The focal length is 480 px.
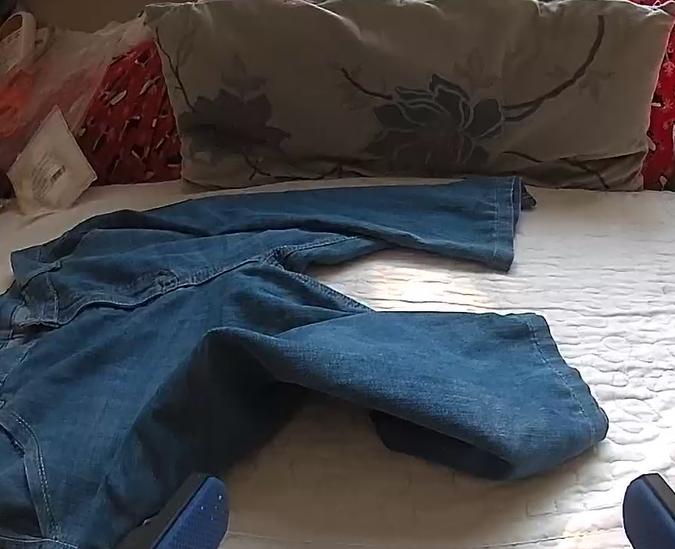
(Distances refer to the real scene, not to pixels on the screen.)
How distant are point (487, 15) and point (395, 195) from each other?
0.818ft

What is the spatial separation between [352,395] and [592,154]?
0.490m

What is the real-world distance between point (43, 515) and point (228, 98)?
499 mm

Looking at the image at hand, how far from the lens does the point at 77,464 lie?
253 mm

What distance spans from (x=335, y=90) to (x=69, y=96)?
20.39 inches

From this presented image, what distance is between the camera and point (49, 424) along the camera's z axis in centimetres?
27.9

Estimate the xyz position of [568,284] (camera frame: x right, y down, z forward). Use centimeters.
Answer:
(19.9, 0.5, 37.9)

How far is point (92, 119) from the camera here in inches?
27.99

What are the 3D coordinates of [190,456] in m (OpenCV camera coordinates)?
(-0.083, 0.095, 0.236)

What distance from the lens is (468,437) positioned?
0.694ft

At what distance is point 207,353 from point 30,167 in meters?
0.718

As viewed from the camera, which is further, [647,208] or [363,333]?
[647,208]

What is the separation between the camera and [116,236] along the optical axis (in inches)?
17.97

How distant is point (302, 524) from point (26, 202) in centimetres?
74.8

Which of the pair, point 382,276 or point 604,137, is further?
point 604,137

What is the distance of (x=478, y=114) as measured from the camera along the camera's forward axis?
1.733 ft

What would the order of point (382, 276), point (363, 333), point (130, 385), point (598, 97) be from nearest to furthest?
1. point (363, 333)
2. point (130, 385)
3. point (382, 276)
4. point (598, 97)

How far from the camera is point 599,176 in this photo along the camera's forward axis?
546 mm

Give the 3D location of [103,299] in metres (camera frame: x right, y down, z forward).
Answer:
(-0.205, 0.016, 0.378)

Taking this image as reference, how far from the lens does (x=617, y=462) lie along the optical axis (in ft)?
0.767

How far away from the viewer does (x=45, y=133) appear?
70.6cm

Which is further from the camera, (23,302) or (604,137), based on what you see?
(604,137)

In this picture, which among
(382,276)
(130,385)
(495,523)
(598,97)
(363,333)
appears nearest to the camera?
(495,523)
